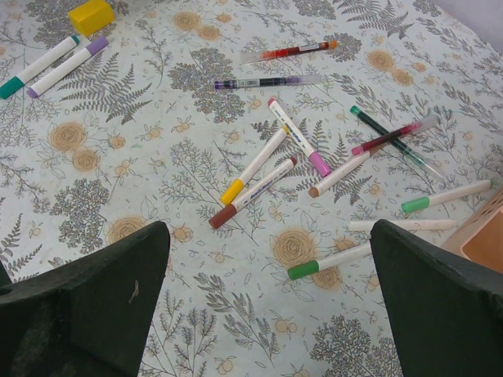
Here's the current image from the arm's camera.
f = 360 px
Prompt: In the camera's view, shifting the gripper which way, left or right, would narrow the sideways gap to the purple pen at (x=52, y=78)? Format: JSON
Response: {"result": "left"}

Prompt: After the wrist spins the camera 180 degrees about its viewing axis, where does the purple pen at (x=52, y=78) appear, right or left? Format: JSON
Response: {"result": "right"}

